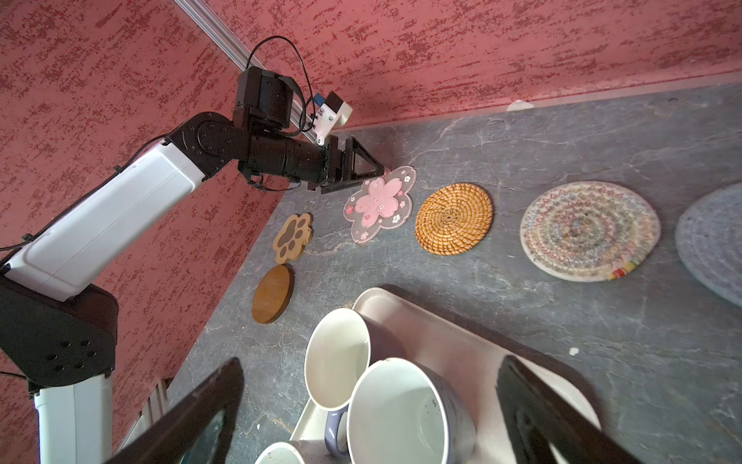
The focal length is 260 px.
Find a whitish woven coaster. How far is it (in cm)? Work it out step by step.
Position in the image: (588, 226)
Opposite edges: (590, 181), (590, 281)
Size in pixels = 281 - 181 = 100 px
Real size: about 10.2 cm
Depth = focal length * real size / size in pixels = 260 * 10.2 / 100 = 26.5 cm
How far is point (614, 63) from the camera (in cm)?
30.8
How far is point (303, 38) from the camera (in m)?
0.513
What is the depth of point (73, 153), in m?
0.487
